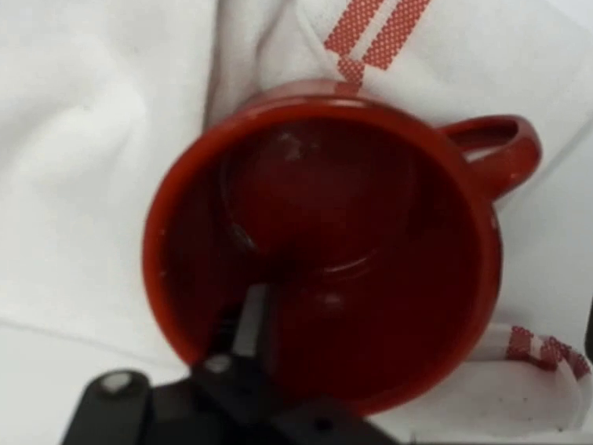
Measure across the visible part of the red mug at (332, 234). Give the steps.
Real size ≈ 9.1 cm
Edge pixels: (161, 182), (499, 286)
Apparent size = sqrt((499 - 161)^2 + (286 - 182)^2) = 354 px
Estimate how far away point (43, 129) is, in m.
0.196
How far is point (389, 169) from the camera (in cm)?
20.5
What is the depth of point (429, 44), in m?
0.197
